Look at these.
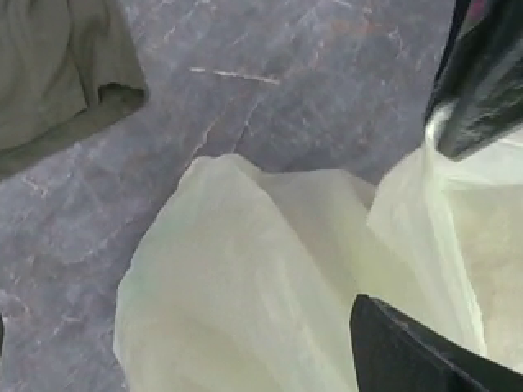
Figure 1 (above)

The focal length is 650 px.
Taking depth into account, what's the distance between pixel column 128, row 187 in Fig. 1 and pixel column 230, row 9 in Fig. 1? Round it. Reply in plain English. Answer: Measured point to point, pixel column 128, row 187 in Fig. 1 and pixel column 230, row 9 in Fig. 1 are 16 cm apart.
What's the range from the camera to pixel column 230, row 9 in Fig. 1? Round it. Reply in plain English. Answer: From the lens, pixel column 230, row 9 in Fig. 1 is about 51 cm away.
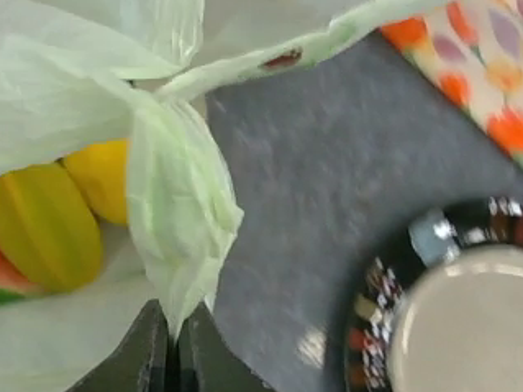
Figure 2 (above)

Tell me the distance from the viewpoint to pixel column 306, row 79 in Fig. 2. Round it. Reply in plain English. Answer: The distance between the lens and pixel column 306, row 79 in Fig. 2 is 48 cm.
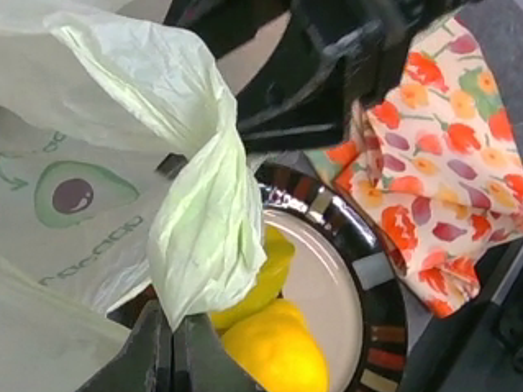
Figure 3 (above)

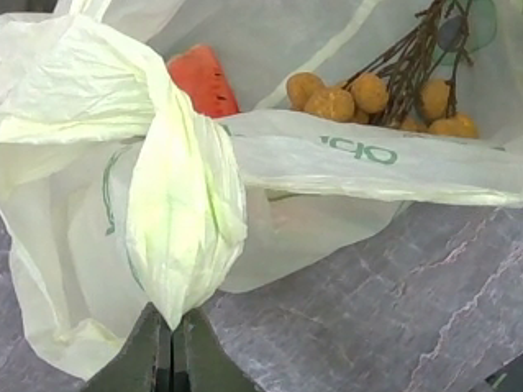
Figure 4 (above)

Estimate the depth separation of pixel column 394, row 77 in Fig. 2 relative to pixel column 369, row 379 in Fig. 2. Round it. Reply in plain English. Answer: Subtracting the depth of pixel column 369, row 379 in Fig. 2 from that of pixel column 394, row 77 in Fig. 2 gives 10 cm.
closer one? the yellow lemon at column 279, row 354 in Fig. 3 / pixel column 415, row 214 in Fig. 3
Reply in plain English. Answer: Of pixel column 415, row 214 in Fig. 3 and the yellow lemon at column 279, row 354 in Fig. 3, the one nearer the lens is the yellow lemon at column 279, row 354 in Fig. 3.
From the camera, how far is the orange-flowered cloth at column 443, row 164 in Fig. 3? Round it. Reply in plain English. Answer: The orange-flowered cloth at column 443, row 164 in Fig. 3 is at a depth of 57 cm.
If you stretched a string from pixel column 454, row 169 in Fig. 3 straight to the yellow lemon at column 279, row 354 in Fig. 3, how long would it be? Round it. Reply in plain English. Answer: The distance separating pixel column 454, row 169 in Fig. 3 and the yellow lemon at column 279, row 354 in Fig. 3 is roughly 26 cm.
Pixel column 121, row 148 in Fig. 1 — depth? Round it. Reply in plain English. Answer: Pixel column 121, row 148 in Fig. 1 lies at roughly 48 cm from the camera.
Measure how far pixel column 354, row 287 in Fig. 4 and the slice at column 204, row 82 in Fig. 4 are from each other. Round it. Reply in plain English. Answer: Between pixel column 354, row 287 in Fig. 4 and the slice at column 204, row 82 in Fig. 4, the distance is 16 cm.
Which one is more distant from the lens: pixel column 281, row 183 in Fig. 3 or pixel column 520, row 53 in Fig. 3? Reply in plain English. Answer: From the camera's viewpoint, the farther of pixel column 281, row 183 in Fig. 3 and pixel column 520, row 53 in Fig. 3 is pixel column 520, row 53 in Fig. 3.
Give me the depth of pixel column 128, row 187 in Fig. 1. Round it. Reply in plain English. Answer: Pixel column 128, row 187 in Fig. 1 appears at a camera distance of 47 cm.
